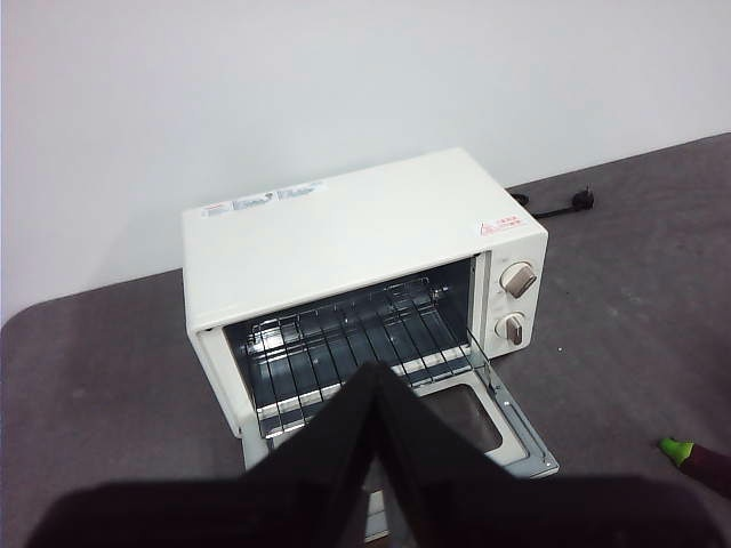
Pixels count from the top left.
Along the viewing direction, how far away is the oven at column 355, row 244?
52.6 centimeters.
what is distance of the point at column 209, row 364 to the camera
49.0 centimeters.
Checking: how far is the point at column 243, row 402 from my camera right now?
55.2 centimeters.
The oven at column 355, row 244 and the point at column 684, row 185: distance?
70.1 centimeters.
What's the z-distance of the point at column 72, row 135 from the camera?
69.7 centimeters.
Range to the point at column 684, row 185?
91.9 centimeters.
